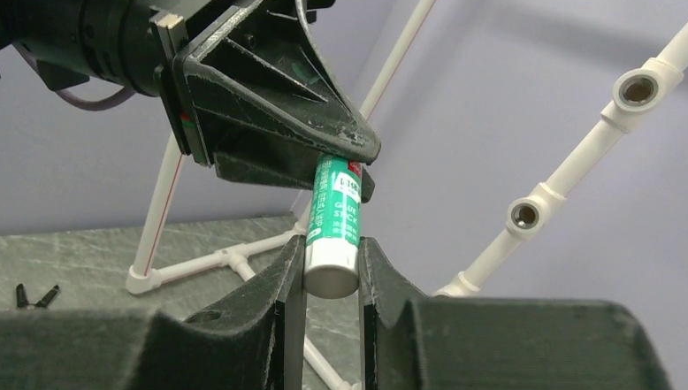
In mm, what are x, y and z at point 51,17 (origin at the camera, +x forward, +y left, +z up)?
(189, 143, 87)

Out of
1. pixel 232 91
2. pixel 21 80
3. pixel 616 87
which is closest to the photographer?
pixel 232 91

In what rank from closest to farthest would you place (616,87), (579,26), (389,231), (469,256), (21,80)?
1. (616,87)
2. (21,80)
3. (579,26)
4. (469,256)
5. (389,231)

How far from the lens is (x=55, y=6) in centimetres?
18.8

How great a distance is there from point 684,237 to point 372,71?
2.056 feet

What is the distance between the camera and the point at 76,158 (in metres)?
0.632

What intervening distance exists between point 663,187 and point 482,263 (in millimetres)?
288

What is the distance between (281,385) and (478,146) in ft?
2.221

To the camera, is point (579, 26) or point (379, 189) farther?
point (379, 189)

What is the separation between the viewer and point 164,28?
0.147 metres

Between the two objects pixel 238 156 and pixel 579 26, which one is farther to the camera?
pixel 579 26

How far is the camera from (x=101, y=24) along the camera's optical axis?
185 mm

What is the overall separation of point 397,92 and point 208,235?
507mm

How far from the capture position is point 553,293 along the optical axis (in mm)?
606

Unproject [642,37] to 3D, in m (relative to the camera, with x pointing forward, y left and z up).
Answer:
(0.520, -0.415, 0.219)

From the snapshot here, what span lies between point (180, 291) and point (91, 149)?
11.01 inches

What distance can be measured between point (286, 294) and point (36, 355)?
0.059 metres

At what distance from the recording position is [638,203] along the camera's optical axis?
52.8 cm

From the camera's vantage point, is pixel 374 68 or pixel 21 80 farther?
pixel 374 68

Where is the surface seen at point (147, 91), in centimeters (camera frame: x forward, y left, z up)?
(19.8, 10.1, 5.3)

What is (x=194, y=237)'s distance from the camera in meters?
0.803

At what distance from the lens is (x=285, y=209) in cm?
104.2

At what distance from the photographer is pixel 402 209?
0.810 metres
